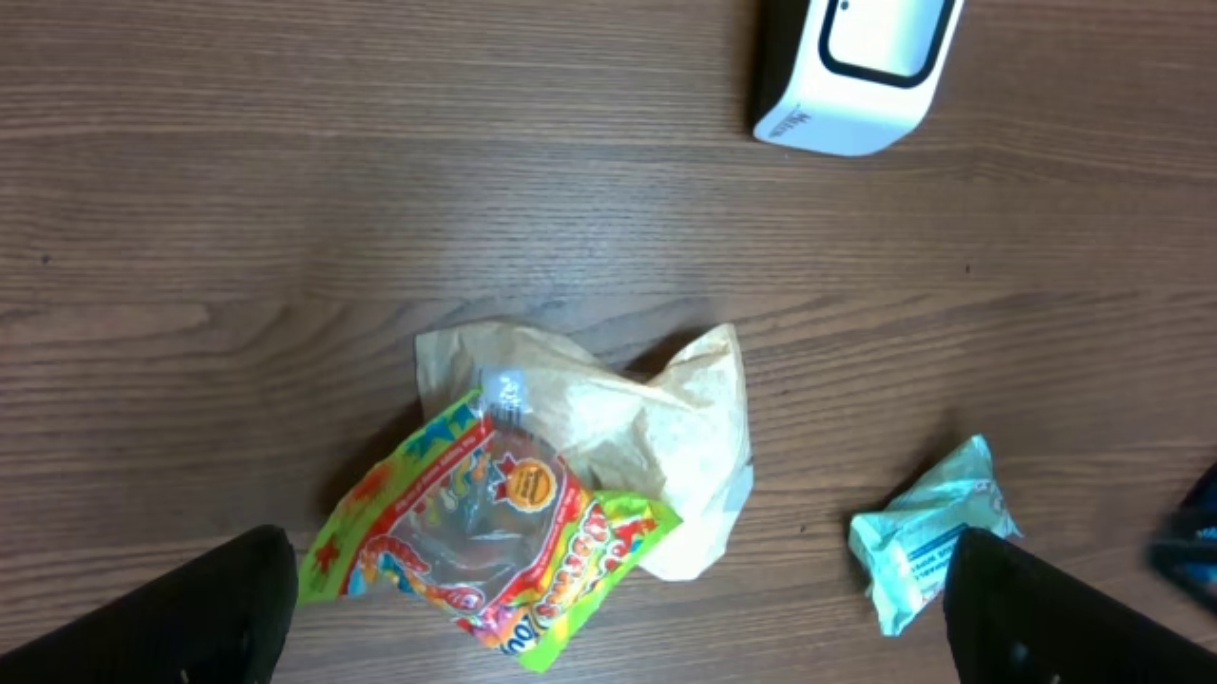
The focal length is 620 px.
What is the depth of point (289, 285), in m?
0.329
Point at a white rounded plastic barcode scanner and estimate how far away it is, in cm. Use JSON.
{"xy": [847, 97], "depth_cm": 33.5}
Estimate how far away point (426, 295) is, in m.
0.346
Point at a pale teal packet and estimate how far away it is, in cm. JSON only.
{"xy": [906, 534], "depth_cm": 39.1}
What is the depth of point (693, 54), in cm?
37.7
